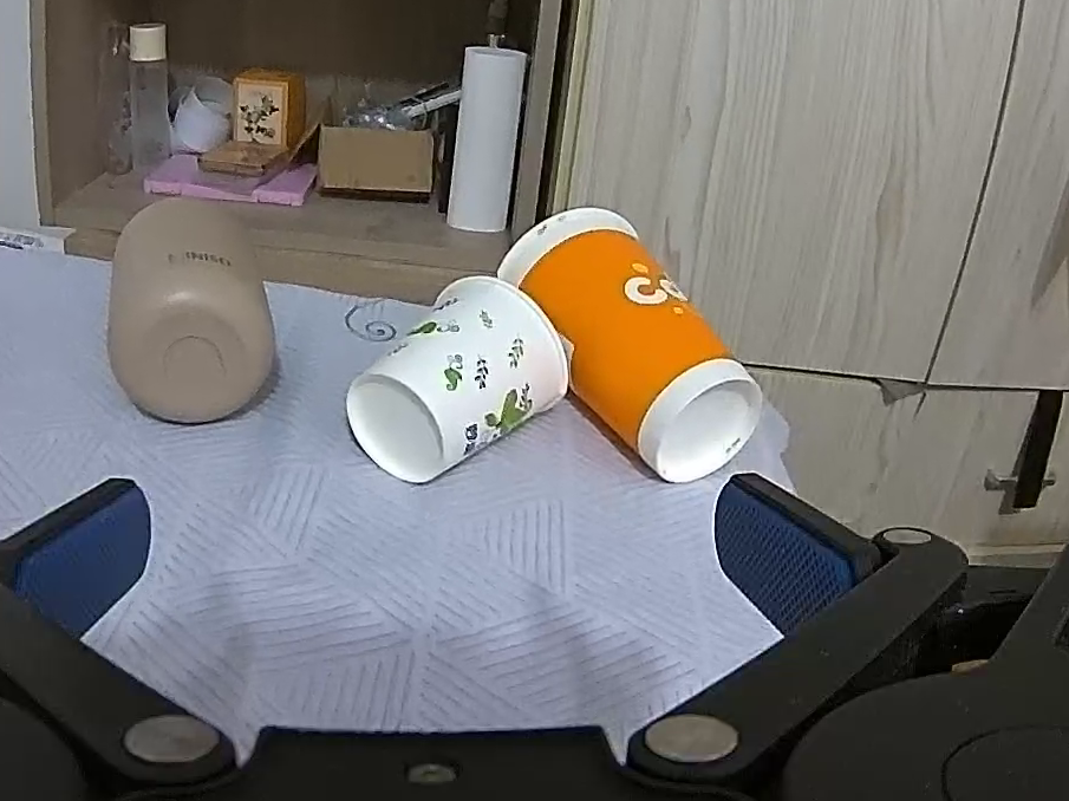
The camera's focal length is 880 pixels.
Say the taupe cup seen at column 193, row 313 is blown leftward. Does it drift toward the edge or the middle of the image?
the edge
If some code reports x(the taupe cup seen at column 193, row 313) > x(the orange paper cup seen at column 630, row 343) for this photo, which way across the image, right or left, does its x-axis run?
left
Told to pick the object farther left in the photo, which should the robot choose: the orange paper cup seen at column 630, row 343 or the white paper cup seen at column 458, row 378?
the white paper cup
